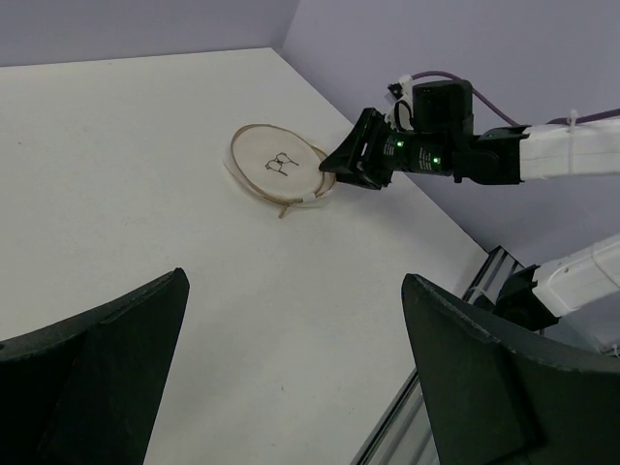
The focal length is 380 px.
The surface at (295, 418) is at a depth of 42.0 cm.
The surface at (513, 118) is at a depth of 70.6 cm.
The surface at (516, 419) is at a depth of 6.8 cm.
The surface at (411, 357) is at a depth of 54.2 cm.
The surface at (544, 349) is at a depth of 7.6 cm.
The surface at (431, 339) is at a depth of 11.5 cm.
